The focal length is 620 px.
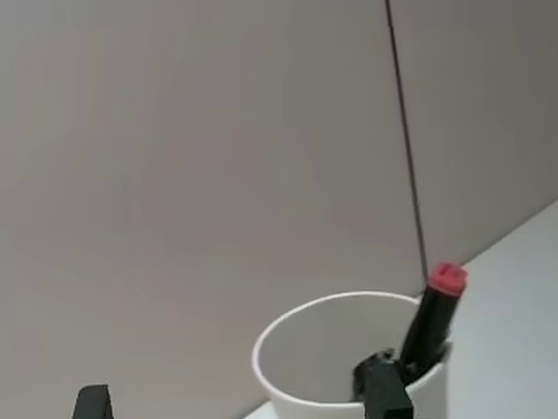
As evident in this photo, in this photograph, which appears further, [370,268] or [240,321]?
[370,268]

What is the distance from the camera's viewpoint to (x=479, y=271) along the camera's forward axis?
1.831ft

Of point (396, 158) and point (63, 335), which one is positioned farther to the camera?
point (396, 158)

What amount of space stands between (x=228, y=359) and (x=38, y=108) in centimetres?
20.7

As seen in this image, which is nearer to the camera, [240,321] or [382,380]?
[382,380]

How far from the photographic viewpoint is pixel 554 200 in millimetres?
660

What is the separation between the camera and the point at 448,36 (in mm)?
512

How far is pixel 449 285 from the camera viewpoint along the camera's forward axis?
0.240 meters

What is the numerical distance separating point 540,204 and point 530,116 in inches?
3.74

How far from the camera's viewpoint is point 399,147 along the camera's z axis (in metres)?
0.497

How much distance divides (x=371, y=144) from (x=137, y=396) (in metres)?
0.249

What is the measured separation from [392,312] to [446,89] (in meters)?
0.265

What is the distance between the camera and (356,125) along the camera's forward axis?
1.512 ft

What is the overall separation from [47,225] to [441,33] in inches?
13.80

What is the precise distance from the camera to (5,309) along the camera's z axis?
0.310 m

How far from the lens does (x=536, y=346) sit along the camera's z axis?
448 mm

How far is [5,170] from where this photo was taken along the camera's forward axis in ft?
0.983

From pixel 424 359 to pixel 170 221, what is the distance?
17.6cm

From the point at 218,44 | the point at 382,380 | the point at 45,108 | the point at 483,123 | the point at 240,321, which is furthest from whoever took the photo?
the point at 483,123

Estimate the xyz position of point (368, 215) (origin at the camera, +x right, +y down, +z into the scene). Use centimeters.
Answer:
(6.8, 0.5, 48.5)

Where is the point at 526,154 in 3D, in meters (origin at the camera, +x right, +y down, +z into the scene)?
(0.235, -0.053, 0.614)

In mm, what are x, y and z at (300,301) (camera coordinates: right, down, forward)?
(14, 66, 451)

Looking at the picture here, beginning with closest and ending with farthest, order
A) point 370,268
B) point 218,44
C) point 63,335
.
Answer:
point 63,335, point 218,44, point 370,268
